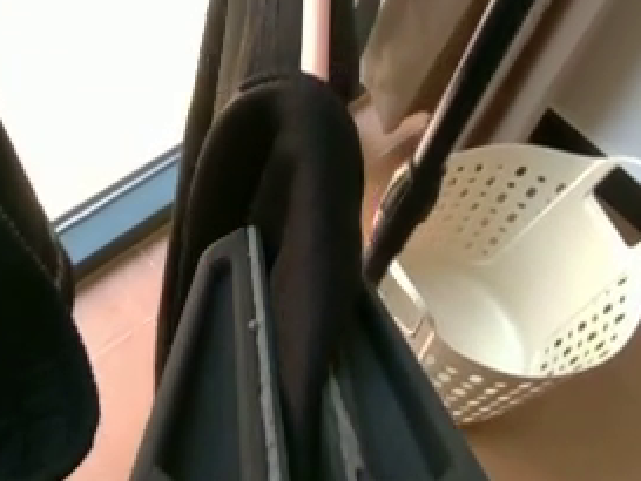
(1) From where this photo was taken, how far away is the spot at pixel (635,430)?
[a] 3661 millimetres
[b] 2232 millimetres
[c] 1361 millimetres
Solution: [c]
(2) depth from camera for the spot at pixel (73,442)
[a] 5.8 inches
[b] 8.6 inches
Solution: [b]
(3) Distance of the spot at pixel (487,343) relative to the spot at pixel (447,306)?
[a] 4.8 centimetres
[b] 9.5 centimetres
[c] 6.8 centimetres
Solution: [b]
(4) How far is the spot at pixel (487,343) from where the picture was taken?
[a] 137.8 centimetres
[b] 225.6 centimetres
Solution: [a]
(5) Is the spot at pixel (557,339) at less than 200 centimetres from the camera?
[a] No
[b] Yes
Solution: [b]
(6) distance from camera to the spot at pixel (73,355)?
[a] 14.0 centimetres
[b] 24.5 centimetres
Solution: [b]
